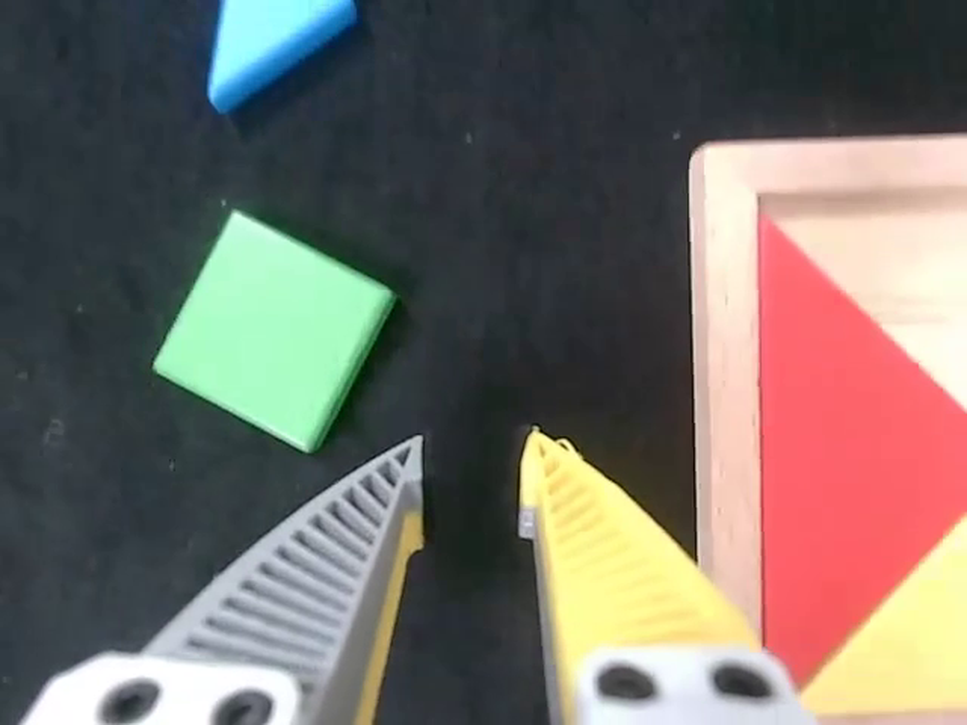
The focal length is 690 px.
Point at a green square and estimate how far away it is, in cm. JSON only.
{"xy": [274, 333], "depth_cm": 13.0}
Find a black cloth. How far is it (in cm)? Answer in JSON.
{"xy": [485, 151], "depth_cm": 14.1}
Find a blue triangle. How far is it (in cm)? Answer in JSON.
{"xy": [263, 37], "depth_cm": 13.3}
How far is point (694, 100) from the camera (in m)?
0.141
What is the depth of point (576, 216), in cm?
14.1
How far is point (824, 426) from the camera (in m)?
0.134
